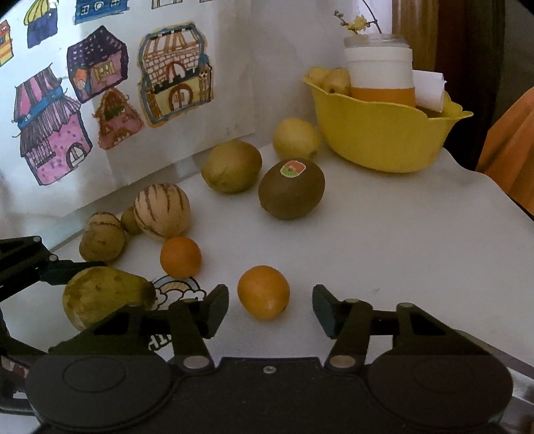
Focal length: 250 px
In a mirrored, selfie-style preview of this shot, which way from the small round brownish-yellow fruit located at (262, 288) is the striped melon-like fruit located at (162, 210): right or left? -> right
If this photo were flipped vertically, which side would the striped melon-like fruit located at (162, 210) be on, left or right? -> left
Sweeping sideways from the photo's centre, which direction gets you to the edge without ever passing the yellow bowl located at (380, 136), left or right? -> left
